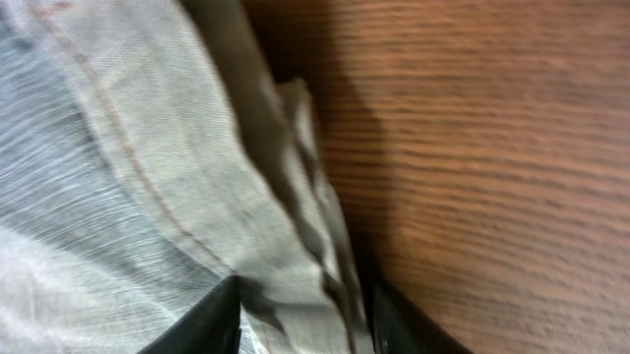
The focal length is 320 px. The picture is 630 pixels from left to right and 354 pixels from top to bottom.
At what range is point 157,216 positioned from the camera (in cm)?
10.9

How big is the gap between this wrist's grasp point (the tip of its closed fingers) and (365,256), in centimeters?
2.0

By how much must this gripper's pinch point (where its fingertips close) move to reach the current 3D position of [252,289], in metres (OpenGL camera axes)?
(-0.019, -0.001, -0.007)

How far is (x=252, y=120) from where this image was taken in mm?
88

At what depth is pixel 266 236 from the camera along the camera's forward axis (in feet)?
0.31

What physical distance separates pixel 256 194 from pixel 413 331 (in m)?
0.05

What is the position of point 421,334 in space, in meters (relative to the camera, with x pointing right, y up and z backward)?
(0.021, -0.030, -0.060)

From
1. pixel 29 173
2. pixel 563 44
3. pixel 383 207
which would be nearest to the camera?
pixel 563 44

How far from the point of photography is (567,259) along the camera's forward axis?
0.08 metres

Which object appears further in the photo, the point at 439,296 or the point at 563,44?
the point at 439,296

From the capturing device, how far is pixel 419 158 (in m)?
0.08

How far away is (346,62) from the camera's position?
8.5 centimetres

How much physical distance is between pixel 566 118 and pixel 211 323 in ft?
0.30

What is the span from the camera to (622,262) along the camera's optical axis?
75mm

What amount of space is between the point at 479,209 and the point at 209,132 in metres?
0.08

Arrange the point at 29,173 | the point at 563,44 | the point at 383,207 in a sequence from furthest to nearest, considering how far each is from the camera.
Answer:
the point at 29,173, the point at 383,207, the point at 563,44

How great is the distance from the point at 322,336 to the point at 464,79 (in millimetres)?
84

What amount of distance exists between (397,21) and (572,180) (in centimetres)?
5.6

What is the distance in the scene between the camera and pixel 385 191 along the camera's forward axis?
0.292 ft

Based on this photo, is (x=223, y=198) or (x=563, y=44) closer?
(x=563, y=44)

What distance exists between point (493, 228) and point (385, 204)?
28 mm

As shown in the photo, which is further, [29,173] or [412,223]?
[29,173]

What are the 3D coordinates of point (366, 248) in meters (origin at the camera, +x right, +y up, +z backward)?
(0.016, -0.021, -0.095)

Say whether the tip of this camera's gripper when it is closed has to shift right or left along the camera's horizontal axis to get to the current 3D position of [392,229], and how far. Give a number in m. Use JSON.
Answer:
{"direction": "right", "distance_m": 0.023}

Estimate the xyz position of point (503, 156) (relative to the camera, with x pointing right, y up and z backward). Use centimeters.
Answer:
(4.7, 0.5, -7.8)

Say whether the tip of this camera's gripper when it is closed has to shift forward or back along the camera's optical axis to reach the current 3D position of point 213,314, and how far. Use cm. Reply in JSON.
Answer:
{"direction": "back", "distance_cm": 2.6}

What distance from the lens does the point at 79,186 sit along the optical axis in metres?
0.12
